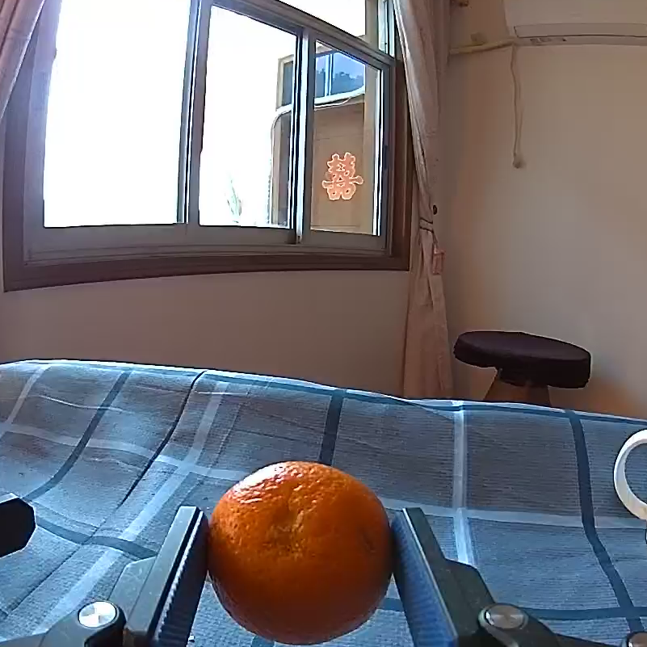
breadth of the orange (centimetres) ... 4
